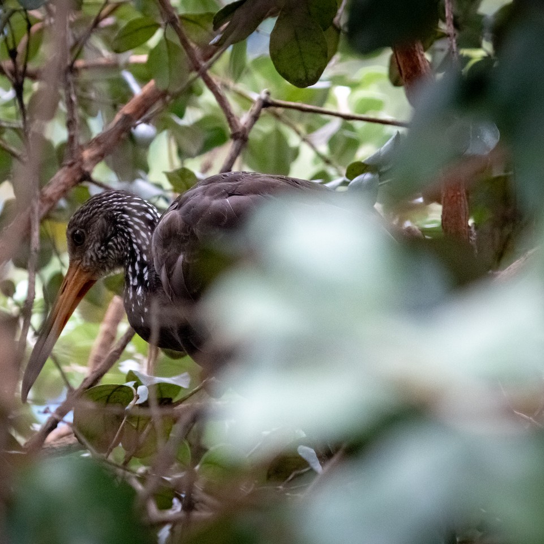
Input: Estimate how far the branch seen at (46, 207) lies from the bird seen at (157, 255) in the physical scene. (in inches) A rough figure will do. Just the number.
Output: 4
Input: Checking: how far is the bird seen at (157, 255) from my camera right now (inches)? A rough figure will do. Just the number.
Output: 33
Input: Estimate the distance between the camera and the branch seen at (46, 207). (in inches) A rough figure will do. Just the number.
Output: 34
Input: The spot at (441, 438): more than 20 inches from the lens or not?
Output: nope
